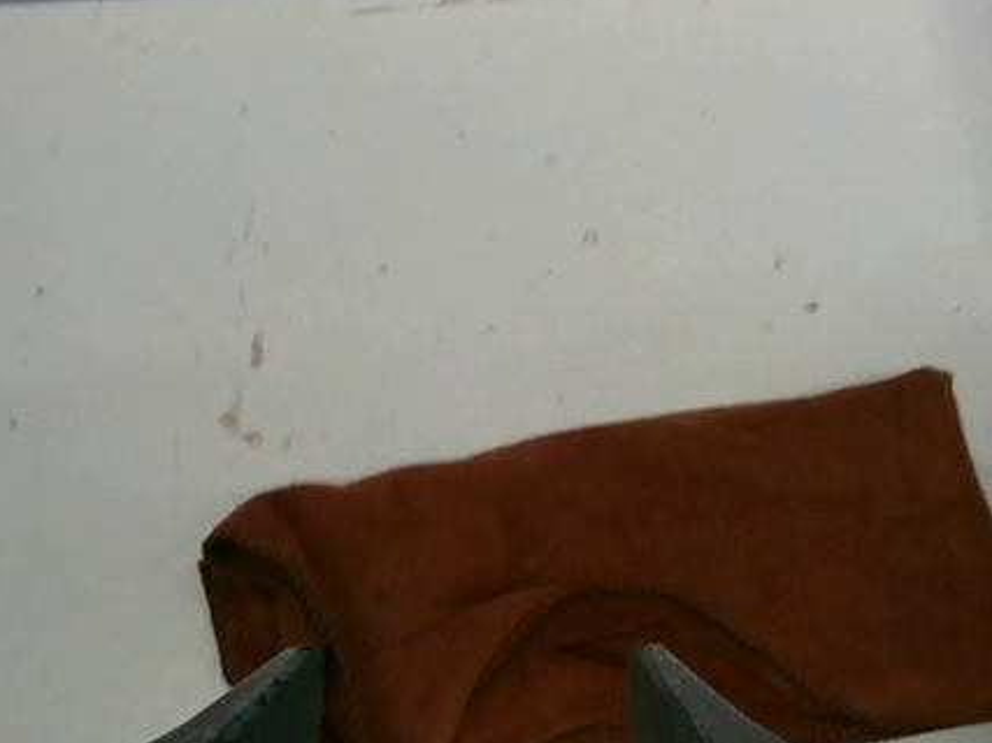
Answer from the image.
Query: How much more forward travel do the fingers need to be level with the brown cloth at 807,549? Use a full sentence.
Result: The gripper's remaining advance to be level with the brown cloth at 807,549 is 163 millimetres.
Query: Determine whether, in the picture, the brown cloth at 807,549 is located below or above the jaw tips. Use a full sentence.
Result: In the picture, the brown cloth at 807,549 is above the jaw tips.
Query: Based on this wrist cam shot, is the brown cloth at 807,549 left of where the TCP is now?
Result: no
